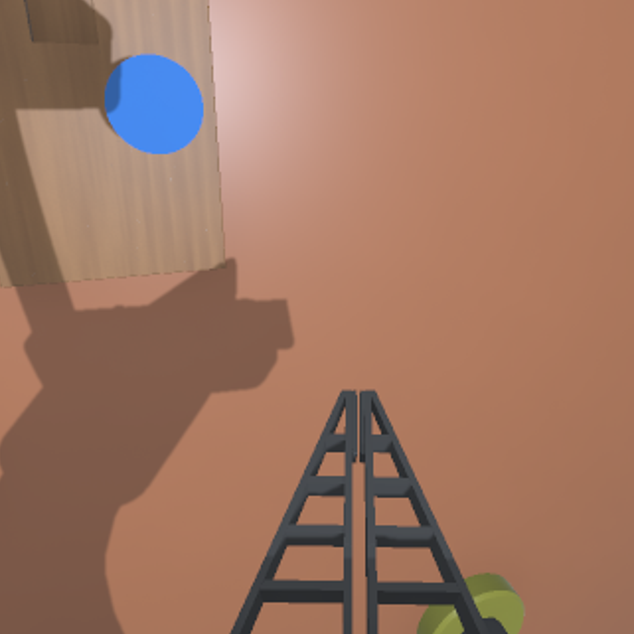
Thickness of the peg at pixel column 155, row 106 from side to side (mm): 32 millimeters
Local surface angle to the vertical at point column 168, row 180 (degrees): 90°
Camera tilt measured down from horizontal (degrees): 61°
